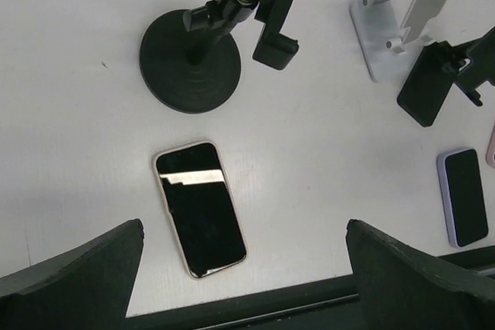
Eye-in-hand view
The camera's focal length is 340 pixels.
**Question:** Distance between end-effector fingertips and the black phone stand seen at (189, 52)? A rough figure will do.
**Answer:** Around 27 cm

